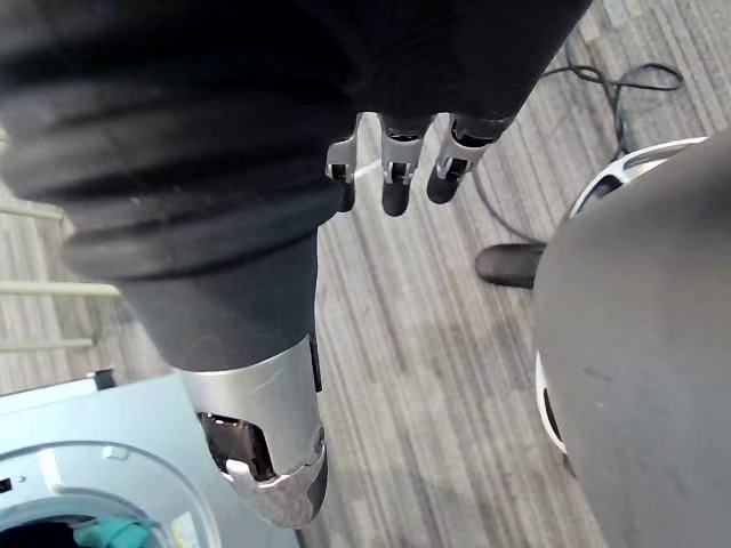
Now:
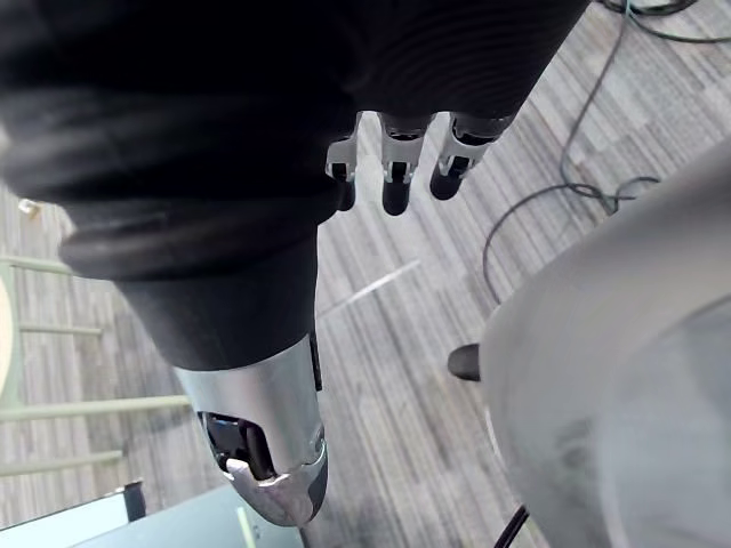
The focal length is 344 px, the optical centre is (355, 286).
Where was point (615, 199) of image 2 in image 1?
[618, 85]
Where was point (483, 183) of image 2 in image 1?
hidden
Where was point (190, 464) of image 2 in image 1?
[158, 353]
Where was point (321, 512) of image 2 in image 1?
hidden
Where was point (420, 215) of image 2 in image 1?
hidden
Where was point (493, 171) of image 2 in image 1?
hidden
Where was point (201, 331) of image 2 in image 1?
on the gripper
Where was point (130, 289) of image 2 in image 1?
on the gripper
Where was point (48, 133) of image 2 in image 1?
on the gripper
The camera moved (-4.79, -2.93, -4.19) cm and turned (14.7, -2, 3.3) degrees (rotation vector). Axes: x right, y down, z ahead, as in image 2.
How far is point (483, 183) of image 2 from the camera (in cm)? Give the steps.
Same point in image 1: hidden, so can't triangulate
Estimated depth ≈ 71.2 cm
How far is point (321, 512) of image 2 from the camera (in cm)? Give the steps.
Same point in image 1: hidden, so can't triangulate
Estimated depth ≈ 76.8 cm
